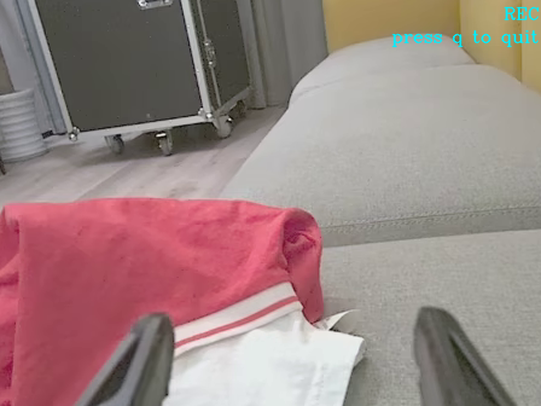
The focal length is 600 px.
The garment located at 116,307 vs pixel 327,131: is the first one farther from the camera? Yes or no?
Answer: No.
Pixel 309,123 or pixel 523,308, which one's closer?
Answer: pixel 523,308
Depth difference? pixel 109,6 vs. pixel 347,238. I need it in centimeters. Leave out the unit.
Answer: 207.8
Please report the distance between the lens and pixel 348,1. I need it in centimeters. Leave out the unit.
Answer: 287.9
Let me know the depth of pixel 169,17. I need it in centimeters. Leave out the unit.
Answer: 273.1
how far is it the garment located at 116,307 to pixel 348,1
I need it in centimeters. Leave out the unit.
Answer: 278.9
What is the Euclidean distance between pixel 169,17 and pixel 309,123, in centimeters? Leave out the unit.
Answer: 182.3
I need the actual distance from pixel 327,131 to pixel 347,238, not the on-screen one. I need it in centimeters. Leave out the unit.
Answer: 35.5
